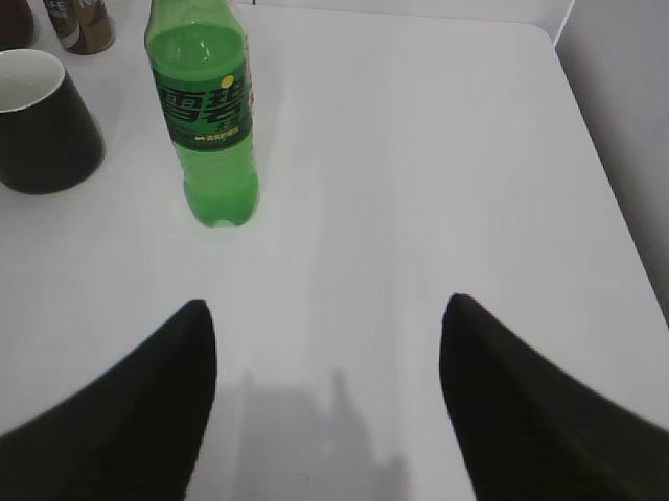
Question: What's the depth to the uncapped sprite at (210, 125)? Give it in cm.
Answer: Close to 32.3 centimetres.

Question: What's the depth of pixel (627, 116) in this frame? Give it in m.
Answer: Pixel (627, 116) sits about 0.512 metres away.

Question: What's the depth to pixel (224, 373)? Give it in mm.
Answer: Depth: 345 millimetres.

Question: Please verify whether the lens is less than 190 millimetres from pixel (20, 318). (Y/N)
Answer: N

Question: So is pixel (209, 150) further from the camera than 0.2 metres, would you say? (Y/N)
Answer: Y

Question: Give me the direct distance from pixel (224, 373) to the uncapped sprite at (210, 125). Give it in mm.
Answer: About 163 millimetres apart.

